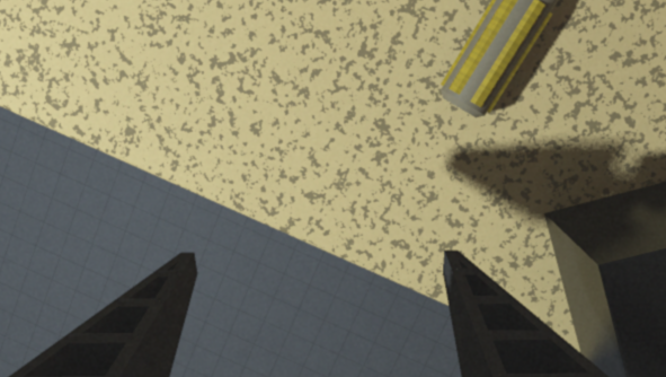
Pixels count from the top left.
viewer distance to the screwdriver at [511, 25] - 247 mm
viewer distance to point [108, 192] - 1058 mm
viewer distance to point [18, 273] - 1111 mm
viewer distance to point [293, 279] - 1048 mm
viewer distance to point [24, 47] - 302 mm
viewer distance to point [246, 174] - 301 mm
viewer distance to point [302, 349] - 1072 mm
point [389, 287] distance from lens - 1030 mm
